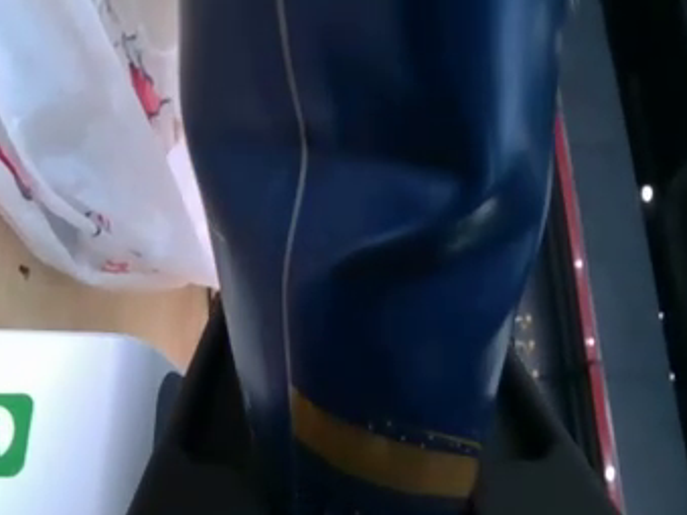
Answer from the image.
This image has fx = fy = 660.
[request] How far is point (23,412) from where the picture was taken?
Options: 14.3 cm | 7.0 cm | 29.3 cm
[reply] 14.3 cm
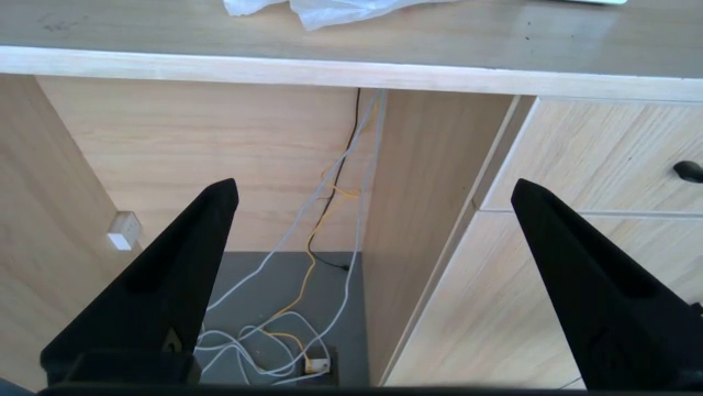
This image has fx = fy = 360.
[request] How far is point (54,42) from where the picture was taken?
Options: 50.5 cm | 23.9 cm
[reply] 23.9 cm
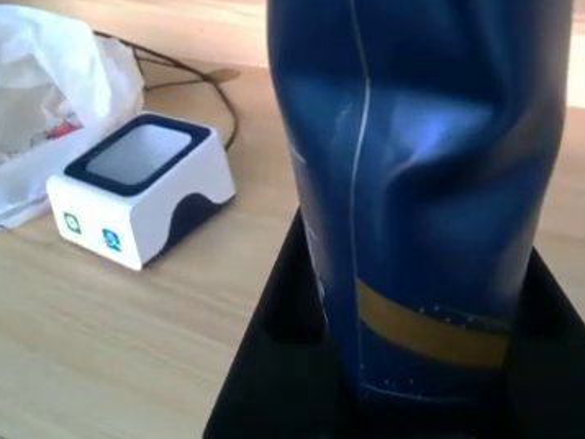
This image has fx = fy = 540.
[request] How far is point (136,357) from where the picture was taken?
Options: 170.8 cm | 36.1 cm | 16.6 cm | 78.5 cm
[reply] 36.1 cm
